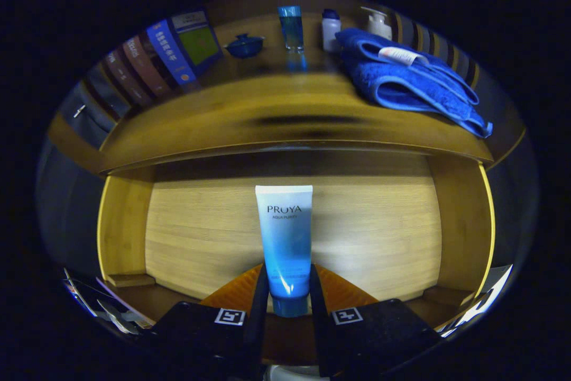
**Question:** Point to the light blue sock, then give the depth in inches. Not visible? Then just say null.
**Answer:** null

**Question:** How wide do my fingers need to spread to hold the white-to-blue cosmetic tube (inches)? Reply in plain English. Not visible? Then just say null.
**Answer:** The breadth of the white-to-blue cosmetic tube is about 1.3 inches.

